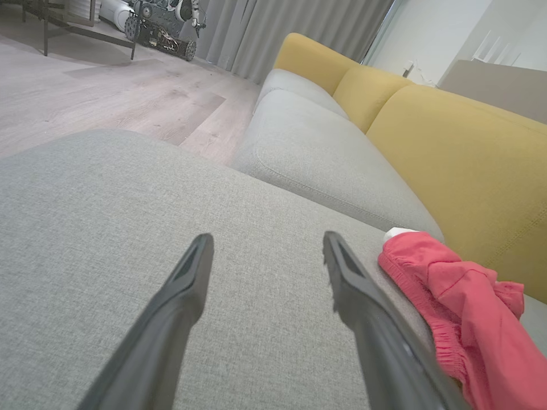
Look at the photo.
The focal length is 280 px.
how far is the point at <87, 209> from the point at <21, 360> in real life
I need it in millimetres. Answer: 137 millimetres
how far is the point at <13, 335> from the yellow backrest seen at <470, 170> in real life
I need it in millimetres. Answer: 964 millimetres
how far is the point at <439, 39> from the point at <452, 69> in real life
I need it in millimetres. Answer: 418 millimetres
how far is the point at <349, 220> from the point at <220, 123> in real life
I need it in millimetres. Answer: 1481 millimetres
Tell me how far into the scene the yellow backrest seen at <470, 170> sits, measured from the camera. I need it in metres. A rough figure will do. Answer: 0.79 metres
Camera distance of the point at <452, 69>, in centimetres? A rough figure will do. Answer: 165 centimetres
